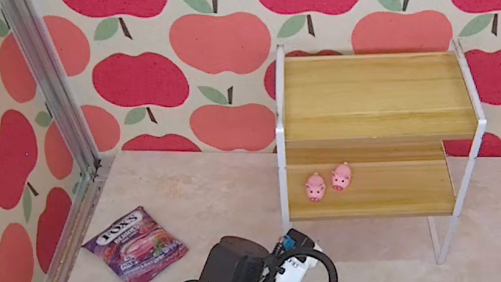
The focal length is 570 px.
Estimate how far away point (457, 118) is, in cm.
83.1
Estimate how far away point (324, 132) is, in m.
0.804
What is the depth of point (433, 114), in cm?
83.5
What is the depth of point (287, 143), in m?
0.796
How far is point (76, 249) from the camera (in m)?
1.104
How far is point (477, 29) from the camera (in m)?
1.052
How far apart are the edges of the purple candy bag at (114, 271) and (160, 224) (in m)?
0.118
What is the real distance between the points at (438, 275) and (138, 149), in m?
0.706
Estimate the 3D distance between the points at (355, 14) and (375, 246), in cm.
43.0
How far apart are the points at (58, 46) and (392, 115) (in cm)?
65.8
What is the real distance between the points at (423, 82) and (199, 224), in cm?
52.7
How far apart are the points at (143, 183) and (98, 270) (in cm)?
22.9
